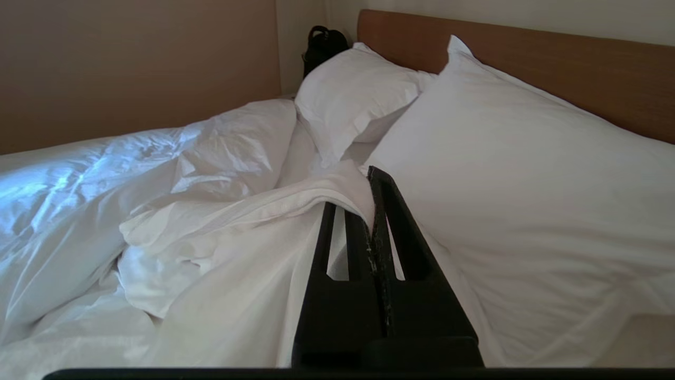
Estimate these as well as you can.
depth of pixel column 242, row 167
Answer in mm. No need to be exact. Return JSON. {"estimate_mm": 1091}
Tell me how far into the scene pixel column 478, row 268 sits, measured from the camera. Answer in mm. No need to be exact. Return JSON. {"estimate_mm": 608}
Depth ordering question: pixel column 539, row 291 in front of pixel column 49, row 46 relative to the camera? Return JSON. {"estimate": true}
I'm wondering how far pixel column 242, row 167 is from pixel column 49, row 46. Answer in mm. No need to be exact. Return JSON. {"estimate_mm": 1508}
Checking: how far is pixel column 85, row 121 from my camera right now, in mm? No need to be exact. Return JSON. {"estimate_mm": 1963}
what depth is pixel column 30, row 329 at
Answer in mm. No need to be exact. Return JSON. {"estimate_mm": 557}
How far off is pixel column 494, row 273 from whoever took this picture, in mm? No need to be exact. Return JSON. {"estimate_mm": 576}
